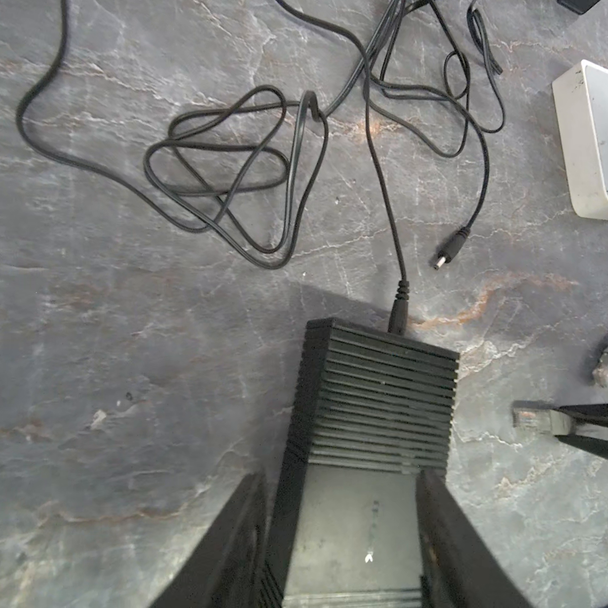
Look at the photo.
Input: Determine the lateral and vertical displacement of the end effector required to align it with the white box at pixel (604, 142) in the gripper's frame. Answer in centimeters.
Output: Go 19.8 centimeters to the right and 7.1 centimeters up.
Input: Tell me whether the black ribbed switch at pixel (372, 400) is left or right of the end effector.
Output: The black ribbed switch at pixel (372, 400)? right.
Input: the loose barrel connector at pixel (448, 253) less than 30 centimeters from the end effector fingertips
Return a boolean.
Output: true
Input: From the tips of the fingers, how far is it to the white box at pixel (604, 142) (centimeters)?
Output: I estimate 29.2 centimeters.
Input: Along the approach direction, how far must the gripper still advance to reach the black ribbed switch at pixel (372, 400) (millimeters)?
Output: I'd say 44 millimeters.
